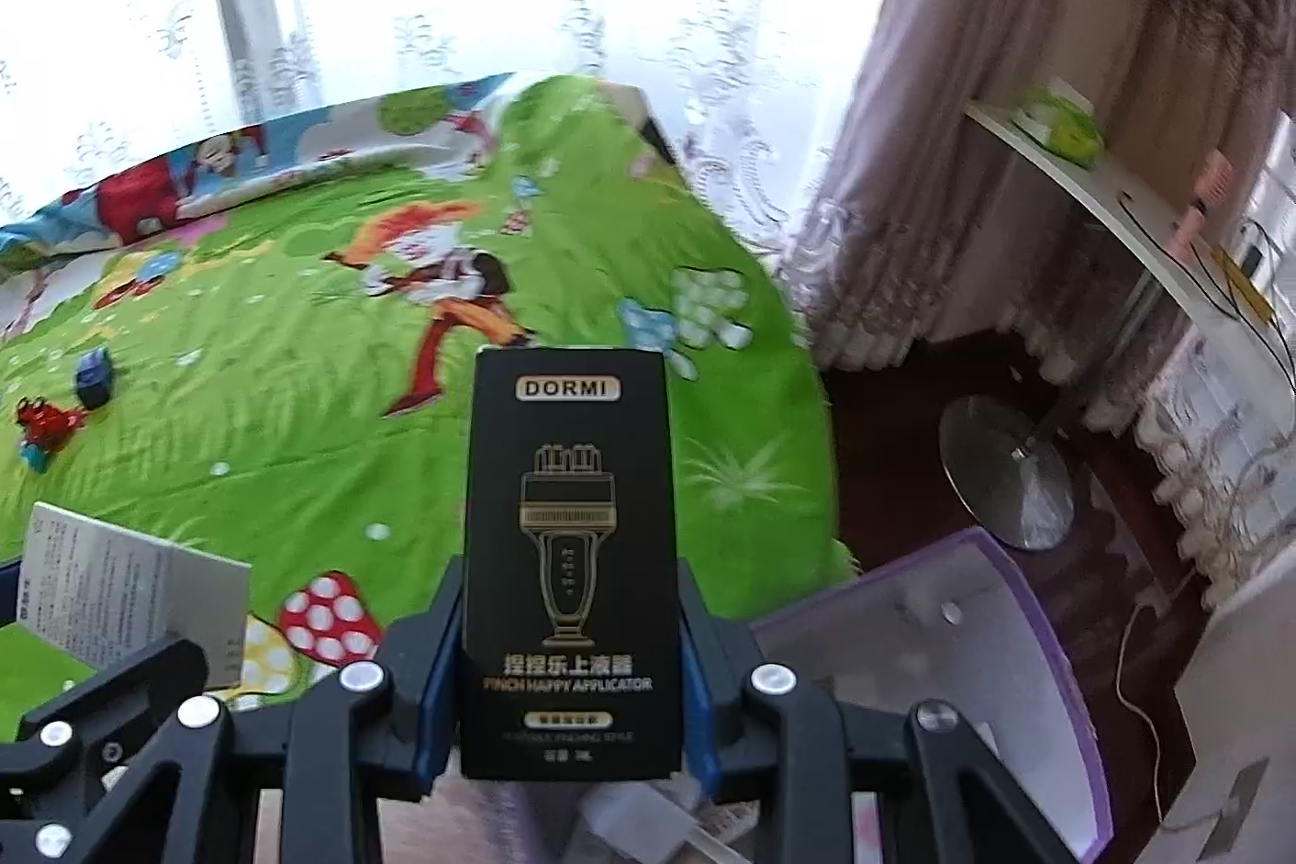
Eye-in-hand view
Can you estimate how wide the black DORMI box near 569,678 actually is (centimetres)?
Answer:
3.7 centimetres
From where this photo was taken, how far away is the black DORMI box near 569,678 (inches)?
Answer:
The camera is 3.5 inches from the black DORMI box near 569,678.
